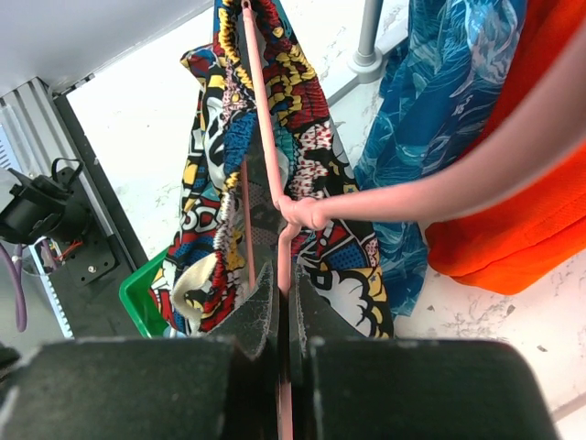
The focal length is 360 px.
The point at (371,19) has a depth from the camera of 476 mm.
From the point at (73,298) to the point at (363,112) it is 526 mm.
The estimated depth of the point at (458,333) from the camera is 462 mm.
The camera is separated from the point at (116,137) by 606 mm.
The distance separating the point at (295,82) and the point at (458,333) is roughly 401 mm.
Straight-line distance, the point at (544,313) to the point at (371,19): 447 mm.
